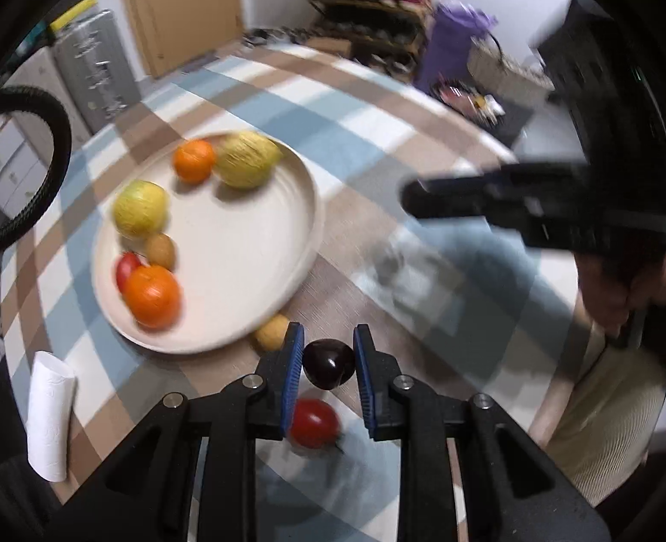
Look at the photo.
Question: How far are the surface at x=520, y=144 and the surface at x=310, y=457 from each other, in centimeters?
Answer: Somewhere around 152.3 cm.

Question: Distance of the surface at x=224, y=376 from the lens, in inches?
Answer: Close to 6.1 in.

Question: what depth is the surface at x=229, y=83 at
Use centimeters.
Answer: The camera is 30.7 cm from the surface at x=229, y=83.

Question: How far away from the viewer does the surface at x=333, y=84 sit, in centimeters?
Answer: It's roughly 30.5 cm from the lens.

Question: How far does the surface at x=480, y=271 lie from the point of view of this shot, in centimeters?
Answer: It's 19.7 cm away.

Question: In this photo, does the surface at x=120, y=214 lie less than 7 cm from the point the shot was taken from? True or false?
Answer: False

